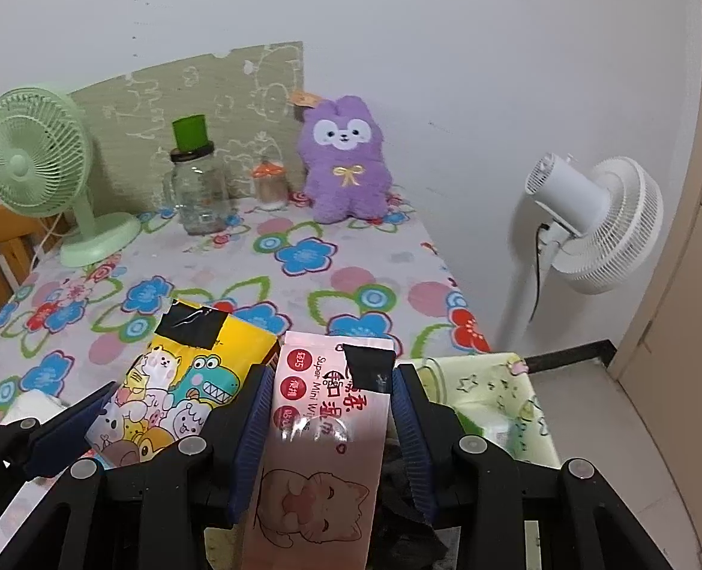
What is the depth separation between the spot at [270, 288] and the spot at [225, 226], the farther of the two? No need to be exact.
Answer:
approx. 136 millimeters
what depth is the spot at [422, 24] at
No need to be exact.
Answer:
approx. 530 millimeters
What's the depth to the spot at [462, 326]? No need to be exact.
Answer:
approx. 379 millimeters
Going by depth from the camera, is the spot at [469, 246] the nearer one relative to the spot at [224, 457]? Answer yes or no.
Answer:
no
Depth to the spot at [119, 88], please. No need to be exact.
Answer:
approx. 515 millimeters
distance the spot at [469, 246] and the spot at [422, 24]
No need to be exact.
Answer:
approx. 492 millimeters
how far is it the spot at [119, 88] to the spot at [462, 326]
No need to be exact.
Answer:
approx. 695 millimeters
